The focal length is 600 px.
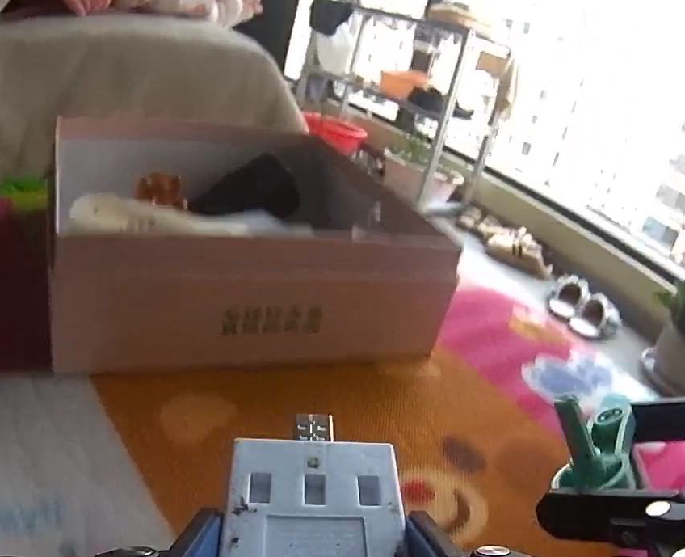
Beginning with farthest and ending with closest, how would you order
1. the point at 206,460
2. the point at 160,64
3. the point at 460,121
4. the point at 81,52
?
the point at 460,121 > the point at 160,64 > the point at 81,52 > the point at 206,460

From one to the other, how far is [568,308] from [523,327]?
157.6cm

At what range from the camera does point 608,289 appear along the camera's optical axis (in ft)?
6.597

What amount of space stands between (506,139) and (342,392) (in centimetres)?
236.6

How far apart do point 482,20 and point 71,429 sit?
7.171 feet

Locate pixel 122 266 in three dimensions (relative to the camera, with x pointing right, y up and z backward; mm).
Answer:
(-87, 7, -229)

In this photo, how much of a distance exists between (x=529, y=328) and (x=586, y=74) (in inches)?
90.70

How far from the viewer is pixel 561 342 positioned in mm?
385

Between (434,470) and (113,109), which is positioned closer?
(434,470)

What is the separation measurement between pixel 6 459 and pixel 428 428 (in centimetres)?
18.2

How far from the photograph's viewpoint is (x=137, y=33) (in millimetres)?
437

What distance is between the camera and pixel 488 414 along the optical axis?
11.51 inches

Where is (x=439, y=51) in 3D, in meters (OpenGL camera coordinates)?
(0.426, 1.002, -2.499)

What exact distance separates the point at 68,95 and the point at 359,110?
268.3cm

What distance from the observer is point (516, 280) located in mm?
2013

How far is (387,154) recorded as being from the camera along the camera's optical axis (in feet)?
7.906

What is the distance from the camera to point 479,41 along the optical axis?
2.108m

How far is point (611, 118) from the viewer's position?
2281 mm

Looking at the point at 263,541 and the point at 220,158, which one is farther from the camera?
the point at 220,158

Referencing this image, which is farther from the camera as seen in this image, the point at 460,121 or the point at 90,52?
the point at 460,121

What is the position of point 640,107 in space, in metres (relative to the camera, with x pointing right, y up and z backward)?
(1.211, 0.740, -2.200)

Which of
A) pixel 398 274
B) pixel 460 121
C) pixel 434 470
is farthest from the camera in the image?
pixel 460 121

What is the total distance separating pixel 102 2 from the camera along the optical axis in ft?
1.457
